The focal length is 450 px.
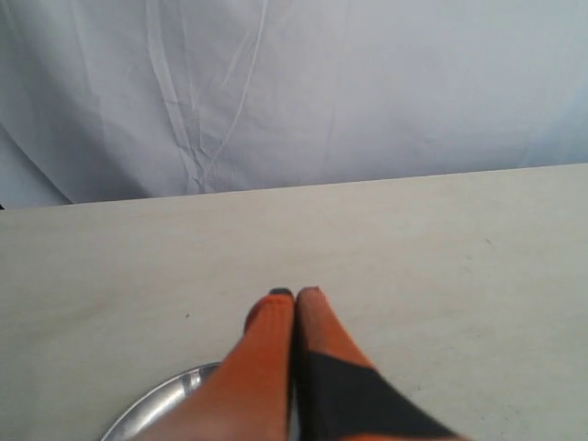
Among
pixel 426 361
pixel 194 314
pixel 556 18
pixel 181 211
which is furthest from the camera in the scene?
pixel 556 18

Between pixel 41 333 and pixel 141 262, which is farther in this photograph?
pixel 141 262

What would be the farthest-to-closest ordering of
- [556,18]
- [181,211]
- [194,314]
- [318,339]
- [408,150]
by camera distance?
[408,150]
[556,18]
[181,211]
[194,314]
[318,339]

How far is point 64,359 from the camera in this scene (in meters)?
0.474

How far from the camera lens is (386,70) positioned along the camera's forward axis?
821 millimetres

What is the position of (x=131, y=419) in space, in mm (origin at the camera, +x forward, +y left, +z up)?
(421, 149, -203)

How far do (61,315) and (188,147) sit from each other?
0.403 metres

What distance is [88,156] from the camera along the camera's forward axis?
2.633 feet

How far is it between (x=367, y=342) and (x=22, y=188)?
0.668 meters

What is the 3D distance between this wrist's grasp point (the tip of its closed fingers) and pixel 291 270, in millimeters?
500

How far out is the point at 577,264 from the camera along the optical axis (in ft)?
2.137

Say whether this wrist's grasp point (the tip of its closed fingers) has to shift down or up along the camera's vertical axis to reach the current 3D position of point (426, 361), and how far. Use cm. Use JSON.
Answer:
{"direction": "down", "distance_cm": 13.8}

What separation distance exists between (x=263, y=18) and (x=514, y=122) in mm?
583

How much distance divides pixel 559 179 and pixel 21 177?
3.214 ft

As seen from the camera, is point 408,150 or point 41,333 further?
point 408,150

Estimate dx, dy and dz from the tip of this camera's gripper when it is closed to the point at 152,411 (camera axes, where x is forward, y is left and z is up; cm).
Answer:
(31.1, 13.4, -16.8)

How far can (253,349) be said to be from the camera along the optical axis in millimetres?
84

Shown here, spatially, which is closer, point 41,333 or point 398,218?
point 41,333

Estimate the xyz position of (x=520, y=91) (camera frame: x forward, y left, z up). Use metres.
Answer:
(0.906, -0.452, 0.214)

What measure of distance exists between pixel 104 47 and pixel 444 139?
2.189 feet

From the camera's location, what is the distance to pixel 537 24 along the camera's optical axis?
811mm

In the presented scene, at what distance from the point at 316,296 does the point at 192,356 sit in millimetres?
428

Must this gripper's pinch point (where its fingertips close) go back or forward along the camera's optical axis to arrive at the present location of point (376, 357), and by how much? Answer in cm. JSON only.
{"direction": "forward", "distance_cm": 35.5}

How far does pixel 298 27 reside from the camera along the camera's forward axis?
2.401 feet

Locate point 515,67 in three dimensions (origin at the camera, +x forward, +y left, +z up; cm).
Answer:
(86.4, -42.2, 25.0)

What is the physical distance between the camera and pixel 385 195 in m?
0.780

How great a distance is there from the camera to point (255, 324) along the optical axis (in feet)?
0.303
